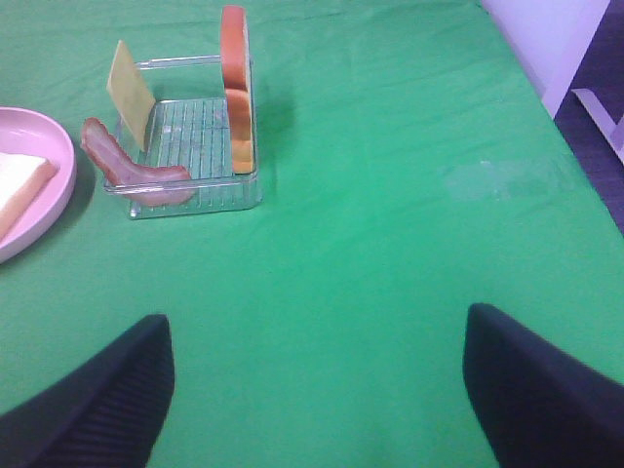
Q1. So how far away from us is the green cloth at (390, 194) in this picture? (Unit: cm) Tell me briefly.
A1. 46.9 centimetres or so.

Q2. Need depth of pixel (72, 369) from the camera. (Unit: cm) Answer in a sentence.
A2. I'd estimate 36.4 centimetres.

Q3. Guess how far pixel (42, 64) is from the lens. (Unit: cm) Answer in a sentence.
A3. Pixel (42, 64) sits about 60.5 centimetres away.

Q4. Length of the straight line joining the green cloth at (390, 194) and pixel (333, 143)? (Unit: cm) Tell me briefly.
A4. Roughly 8.9 centimetres.

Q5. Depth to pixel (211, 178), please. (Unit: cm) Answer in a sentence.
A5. Pixel (211, 178) sits about 43.3 centimetres away.

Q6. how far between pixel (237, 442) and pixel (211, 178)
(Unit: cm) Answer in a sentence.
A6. My estimate is 21.5 centimetres.

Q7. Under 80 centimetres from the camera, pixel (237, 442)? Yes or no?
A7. yes

